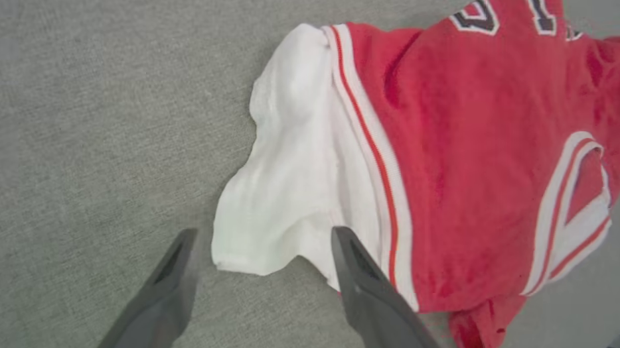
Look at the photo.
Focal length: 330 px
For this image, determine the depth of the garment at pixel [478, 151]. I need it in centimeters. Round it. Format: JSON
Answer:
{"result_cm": 18}
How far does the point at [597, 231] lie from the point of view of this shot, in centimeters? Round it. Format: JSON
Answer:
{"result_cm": 20}
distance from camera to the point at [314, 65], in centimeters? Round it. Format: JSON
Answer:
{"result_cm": 17}
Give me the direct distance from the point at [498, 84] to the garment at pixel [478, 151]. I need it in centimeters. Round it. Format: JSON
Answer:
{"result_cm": 4}
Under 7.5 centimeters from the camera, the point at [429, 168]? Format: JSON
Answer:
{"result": false}
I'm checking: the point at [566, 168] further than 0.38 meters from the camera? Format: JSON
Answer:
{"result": false}
